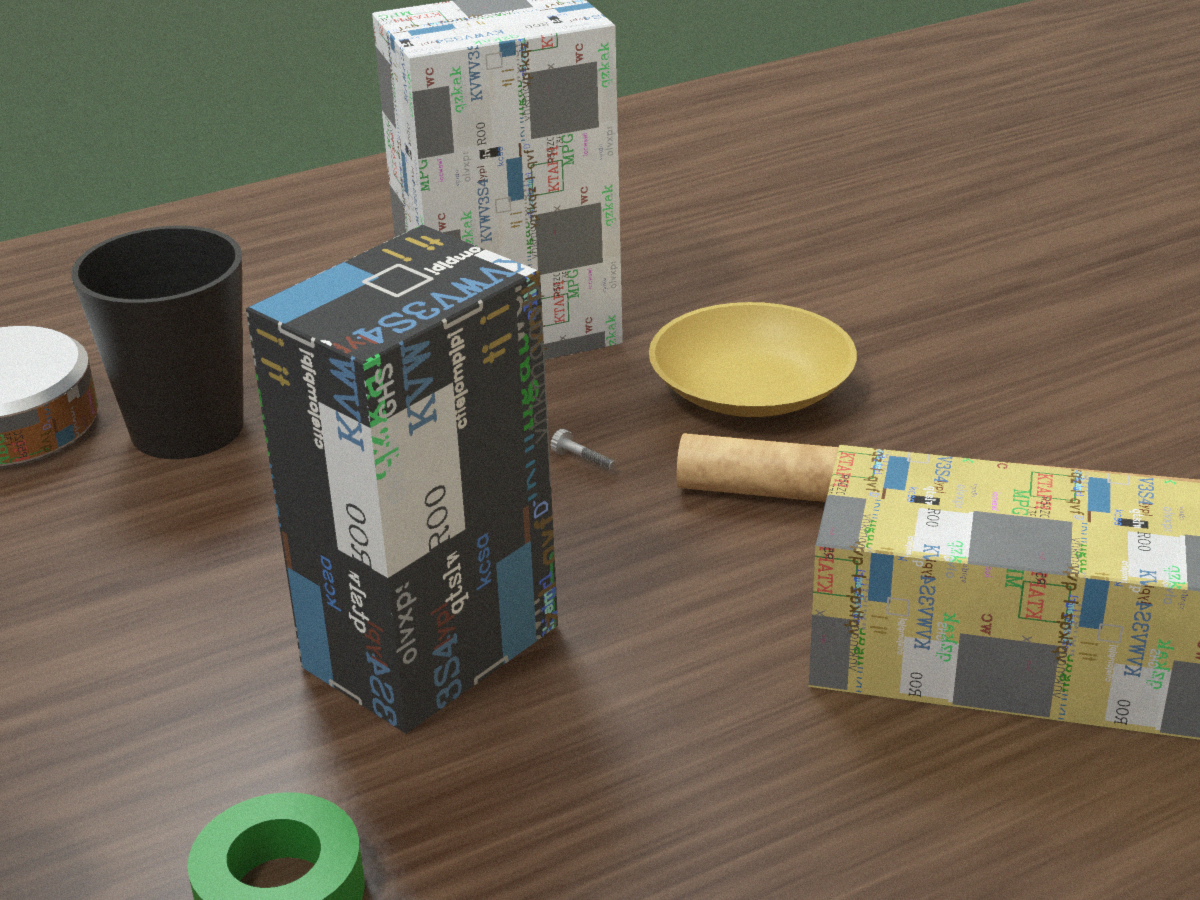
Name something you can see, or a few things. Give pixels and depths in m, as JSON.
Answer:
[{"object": "bolt", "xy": [567, 444], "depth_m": 0.834}, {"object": "bowl", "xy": [752, 358], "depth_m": 0.903}]

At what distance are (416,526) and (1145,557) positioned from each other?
0.869 feet

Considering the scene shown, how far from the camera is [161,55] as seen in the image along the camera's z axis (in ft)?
12.651

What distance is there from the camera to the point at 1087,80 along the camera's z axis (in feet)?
3.981

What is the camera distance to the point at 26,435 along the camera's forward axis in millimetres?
834

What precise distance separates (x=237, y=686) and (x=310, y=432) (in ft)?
0.433

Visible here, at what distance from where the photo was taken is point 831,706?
68.7cm

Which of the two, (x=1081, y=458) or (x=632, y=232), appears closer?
(x=1081, y=458)

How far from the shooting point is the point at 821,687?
0.694 m

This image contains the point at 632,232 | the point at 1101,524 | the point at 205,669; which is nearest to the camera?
the point at 1101,524

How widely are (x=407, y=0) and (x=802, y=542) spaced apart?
354.9 centimetres

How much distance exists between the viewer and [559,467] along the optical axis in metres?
0.832

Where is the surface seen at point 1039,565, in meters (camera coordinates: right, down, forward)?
(0.159, 0.042, 0.643)

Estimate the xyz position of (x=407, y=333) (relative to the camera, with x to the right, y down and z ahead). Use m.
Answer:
(-0.066, -0.040, 0.605)

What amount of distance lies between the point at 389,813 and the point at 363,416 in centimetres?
14.9

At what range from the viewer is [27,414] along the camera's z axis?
830 mm

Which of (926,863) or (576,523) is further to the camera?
(576,523)

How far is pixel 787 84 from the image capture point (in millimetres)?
1222
